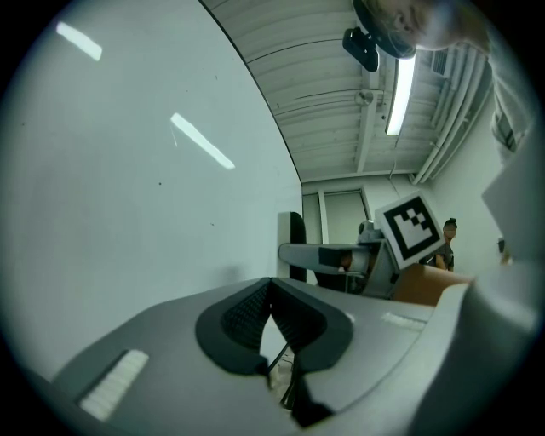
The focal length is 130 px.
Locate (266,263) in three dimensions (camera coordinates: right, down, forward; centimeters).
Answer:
(-1.5, 10.5, 28.3)

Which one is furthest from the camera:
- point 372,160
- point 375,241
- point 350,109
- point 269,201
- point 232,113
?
point 372,160

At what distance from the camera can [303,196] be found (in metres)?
2.316

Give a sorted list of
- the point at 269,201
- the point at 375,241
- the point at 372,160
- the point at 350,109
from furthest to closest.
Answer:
the point at 372,160, the point at 350,109, the point at 269,201, the point at 375,241

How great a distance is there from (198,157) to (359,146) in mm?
2064

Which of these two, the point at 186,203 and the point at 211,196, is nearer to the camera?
the point at 186,203

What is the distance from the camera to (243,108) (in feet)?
0.785

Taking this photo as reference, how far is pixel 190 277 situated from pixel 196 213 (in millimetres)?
72

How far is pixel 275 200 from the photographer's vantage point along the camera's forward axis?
1.233 feet

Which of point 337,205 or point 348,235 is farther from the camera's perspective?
point 337,205

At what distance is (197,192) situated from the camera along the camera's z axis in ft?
0.459

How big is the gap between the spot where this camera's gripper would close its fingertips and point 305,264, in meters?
0.040

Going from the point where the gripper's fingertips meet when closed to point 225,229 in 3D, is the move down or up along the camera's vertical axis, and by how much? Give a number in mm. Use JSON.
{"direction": "up", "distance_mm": 36}

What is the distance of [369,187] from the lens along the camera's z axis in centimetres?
182.4

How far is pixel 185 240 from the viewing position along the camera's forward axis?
12.0 centimetres

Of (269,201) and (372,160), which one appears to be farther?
(372,160)

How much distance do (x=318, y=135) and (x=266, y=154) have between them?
64.84 inches

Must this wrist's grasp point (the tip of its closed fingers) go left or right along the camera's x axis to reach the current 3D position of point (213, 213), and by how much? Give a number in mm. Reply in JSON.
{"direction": "left", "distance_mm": 86}

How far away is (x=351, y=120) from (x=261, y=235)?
1867mm

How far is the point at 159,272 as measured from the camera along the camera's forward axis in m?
0.089

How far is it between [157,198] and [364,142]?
1984 millimetres

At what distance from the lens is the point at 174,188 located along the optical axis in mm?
112

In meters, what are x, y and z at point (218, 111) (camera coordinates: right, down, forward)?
(-0.090, -0.176, 0.169)

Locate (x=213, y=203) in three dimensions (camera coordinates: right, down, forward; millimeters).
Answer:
(-79, -19, 162)

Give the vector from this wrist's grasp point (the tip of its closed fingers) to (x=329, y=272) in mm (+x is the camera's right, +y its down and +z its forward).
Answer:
(52, 4, 14)

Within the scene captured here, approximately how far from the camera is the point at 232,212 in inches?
7.78

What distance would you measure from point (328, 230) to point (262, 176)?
1.887m
